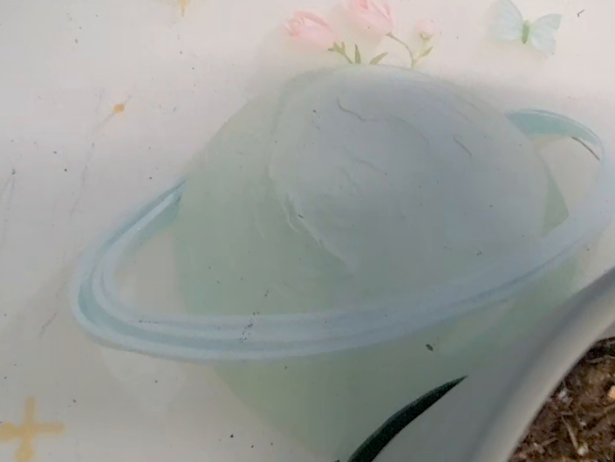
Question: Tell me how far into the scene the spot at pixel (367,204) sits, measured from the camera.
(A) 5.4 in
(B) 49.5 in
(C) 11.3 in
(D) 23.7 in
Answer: C

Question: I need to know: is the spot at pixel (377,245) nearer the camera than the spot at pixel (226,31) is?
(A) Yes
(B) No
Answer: A

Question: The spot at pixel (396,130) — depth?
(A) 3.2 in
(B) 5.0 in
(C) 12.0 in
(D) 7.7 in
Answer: C

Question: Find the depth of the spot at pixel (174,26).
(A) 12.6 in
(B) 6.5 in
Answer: A

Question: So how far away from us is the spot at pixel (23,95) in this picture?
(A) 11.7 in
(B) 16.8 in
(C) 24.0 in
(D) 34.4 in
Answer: A

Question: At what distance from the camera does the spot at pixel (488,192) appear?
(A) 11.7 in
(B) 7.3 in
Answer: A

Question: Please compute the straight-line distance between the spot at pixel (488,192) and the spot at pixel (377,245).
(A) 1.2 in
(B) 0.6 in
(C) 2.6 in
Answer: C

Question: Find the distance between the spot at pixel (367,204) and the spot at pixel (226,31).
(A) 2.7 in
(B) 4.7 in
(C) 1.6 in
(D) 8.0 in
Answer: B

